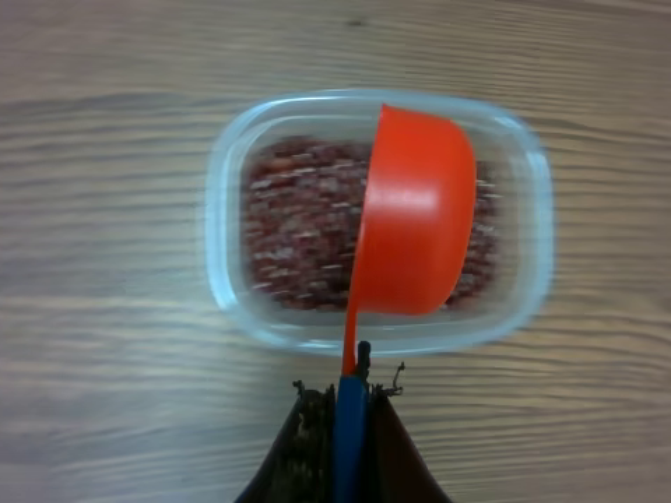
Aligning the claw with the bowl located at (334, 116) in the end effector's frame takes 1.1cm to the left and 4.0cm up.
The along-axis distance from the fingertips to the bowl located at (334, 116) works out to 14.5cm.
